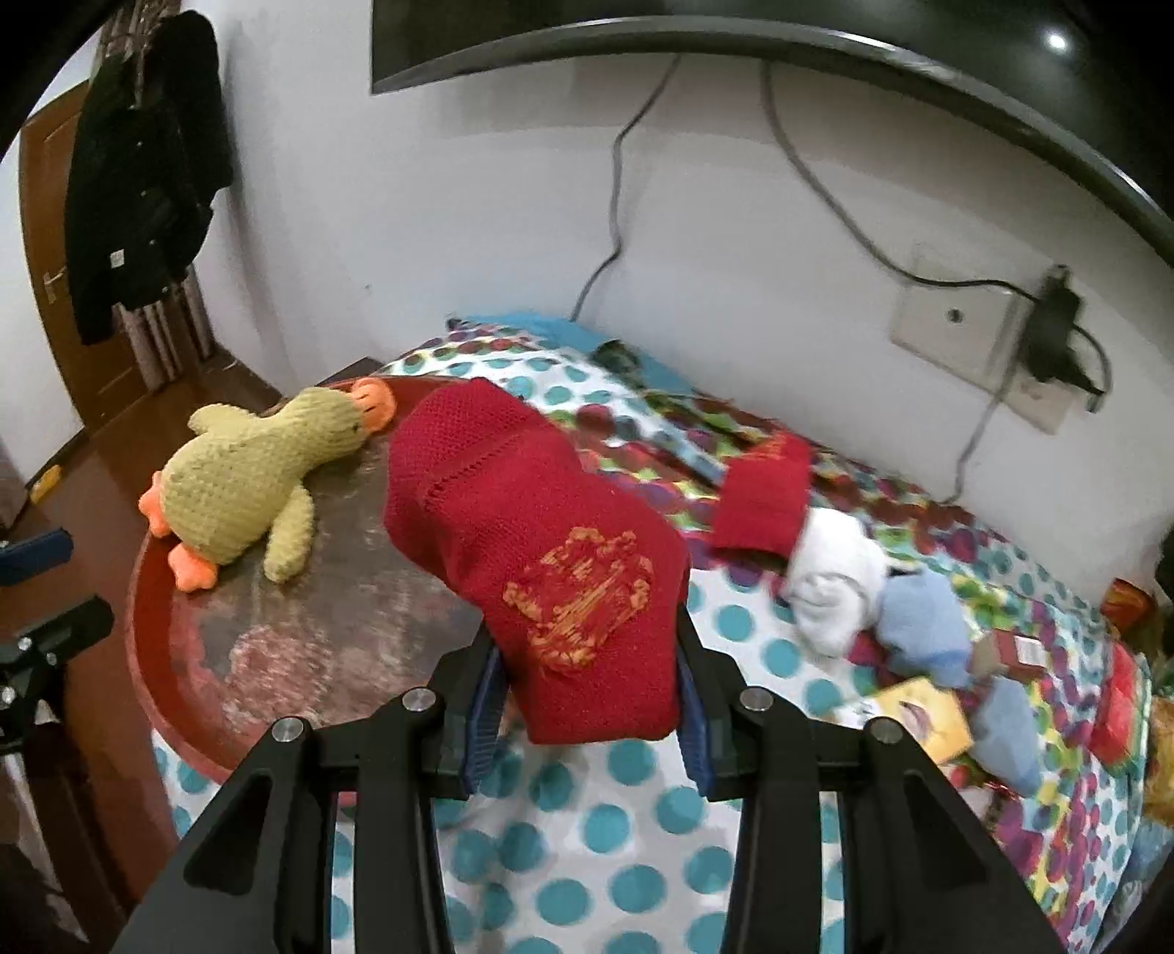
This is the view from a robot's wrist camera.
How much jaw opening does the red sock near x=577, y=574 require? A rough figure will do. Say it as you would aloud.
four centimetres
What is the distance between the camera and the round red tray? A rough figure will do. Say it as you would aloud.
nineteen centimetres
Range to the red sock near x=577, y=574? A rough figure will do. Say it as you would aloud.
ten centimetres
